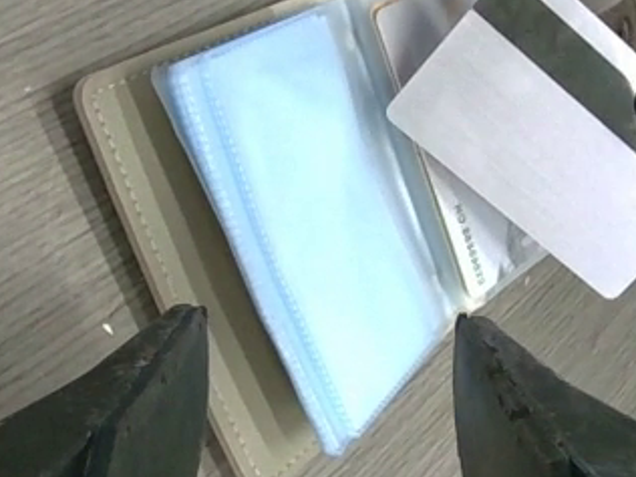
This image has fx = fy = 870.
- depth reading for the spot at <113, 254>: 19 centimetres
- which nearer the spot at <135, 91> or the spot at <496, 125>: the spot at <135, 91>
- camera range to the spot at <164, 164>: 20 centimetres
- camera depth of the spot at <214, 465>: 21 centimetres
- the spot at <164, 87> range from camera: 18 centimetres
